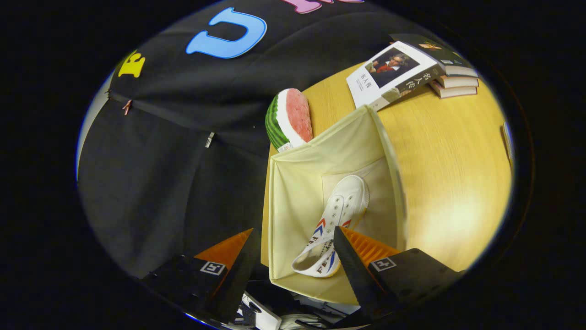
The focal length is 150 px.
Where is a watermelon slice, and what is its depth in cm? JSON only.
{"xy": [289, 118], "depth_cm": 40.3}
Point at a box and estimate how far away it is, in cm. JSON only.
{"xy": [293, 184], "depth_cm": 30.3}
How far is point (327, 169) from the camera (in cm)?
33.1
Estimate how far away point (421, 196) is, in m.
0.210
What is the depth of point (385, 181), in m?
0.266
